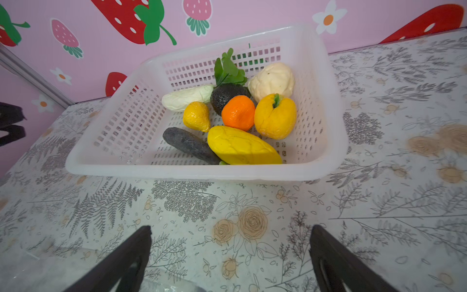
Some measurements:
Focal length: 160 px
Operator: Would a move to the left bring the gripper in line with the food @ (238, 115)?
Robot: nope
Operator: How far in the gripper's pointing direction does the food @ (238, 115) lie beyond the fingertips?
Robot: around 18.9 centimetres
